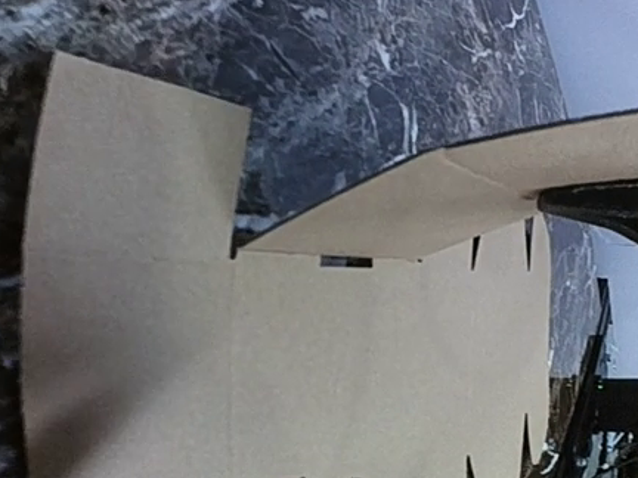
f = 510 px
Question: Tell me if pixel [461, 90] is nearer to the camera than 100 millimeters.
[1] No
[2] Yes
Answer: 1

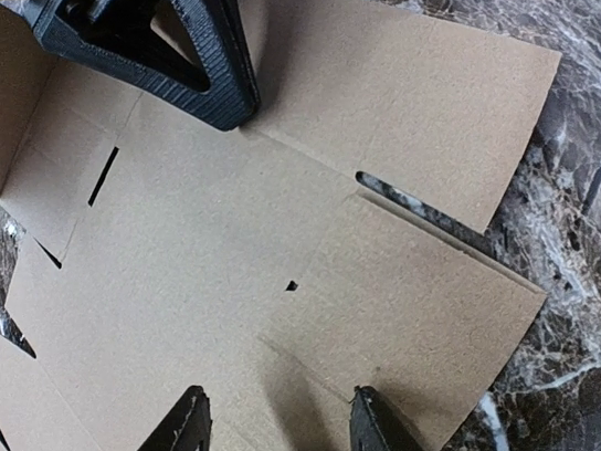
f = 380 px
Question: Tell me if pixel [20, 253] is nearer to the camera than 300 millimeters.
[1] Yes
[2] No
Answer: 1

